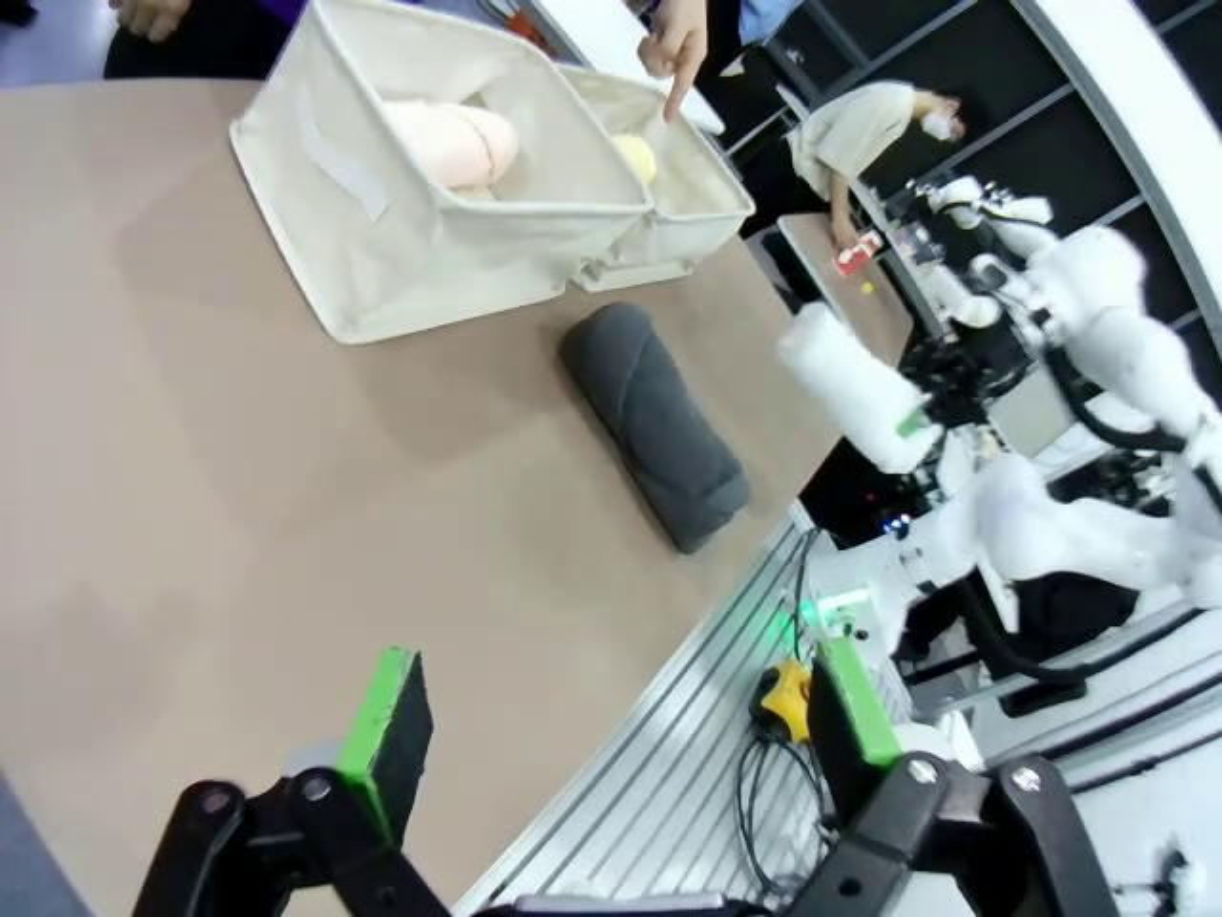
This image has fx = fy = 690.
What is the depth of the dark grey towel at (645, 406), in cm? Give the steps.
Physical size ≈ 20.6 cm
Edge pixels: (590, 317), (721, 526)
Apparent size = √((721 - 590)² + (526 - 317)²) = 247 px
Depth = focal length × physical size / apparent size = 690 × 20.6 / 247 = 57.5 cm
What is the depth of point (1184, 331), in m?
3.059
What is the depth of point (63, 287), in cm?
29.7
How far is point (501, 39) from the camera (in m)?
0.541
